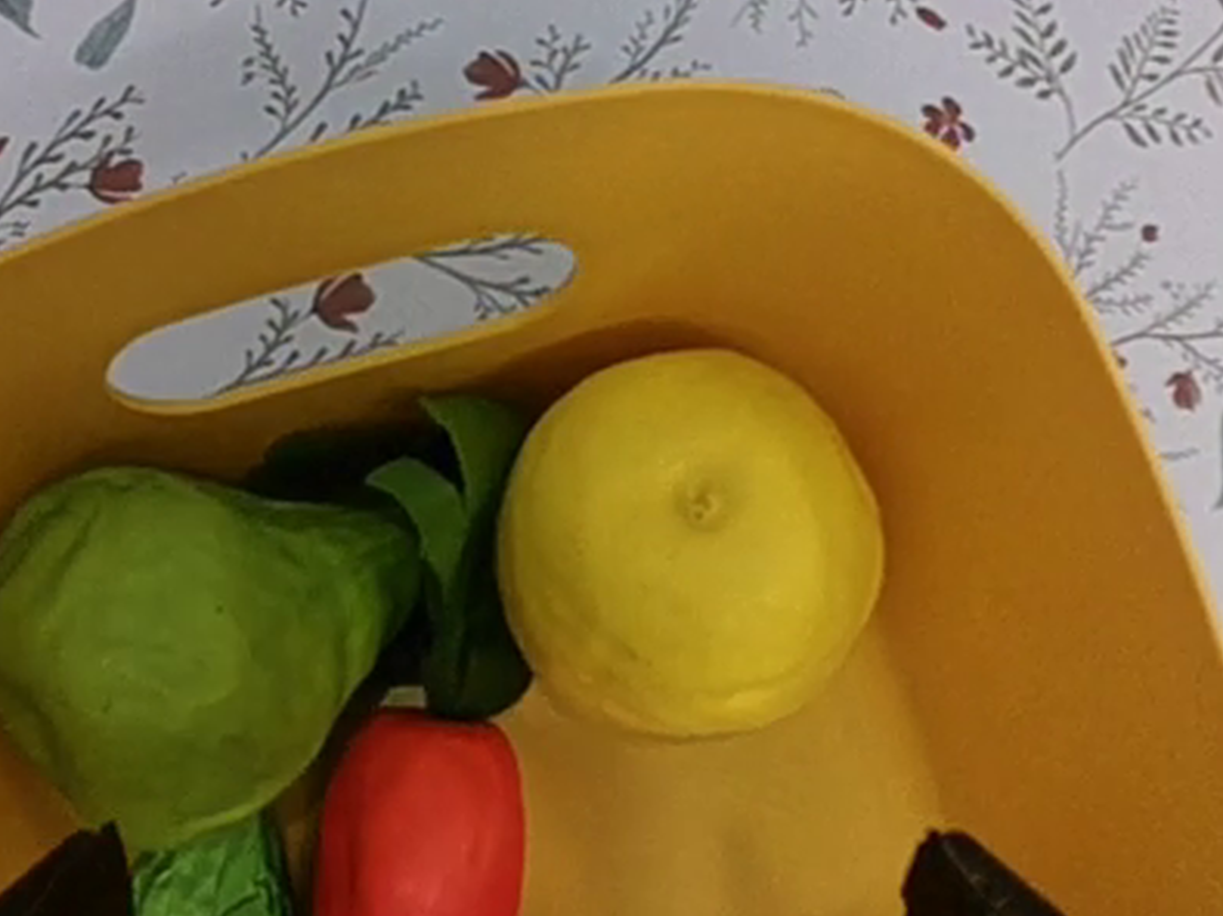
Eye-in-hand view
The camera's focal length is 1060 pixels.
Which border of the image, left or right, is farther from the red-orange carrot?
right
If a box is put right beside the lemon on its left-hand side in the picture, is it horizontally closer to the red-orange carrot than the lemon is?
yes
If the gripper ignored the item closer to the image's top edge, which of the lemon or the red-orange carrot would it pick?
the red-orange carrot
